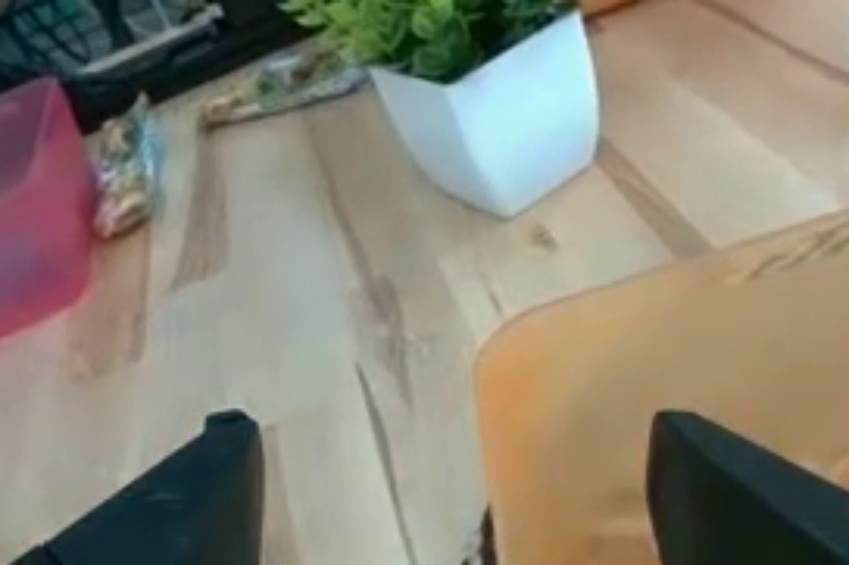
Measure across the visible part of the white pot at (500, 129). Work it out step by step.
Physical size ~ 7.9 cm
Opposite edges: (410, 152), (596, 99)
Size in pixels = sqrt((596 - 410)**2 + (152 - 99)**2) = 193 px
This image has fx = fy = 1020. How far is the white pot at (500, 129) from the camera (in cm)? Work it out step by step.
Distance = focal length * physical size / size in pixels = 1020 * 7.9 / 193 = 41.8 cm
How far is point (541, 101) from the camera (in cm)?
39.0
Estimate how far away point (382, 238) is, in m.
0.440
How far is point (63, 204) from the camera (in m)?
0.512
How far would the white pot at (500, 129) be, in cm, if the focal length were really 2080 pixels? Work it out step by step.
Distance = focal length * physical size / size in pixels = 2080 * 7.9 / 193 = 85.1 cm
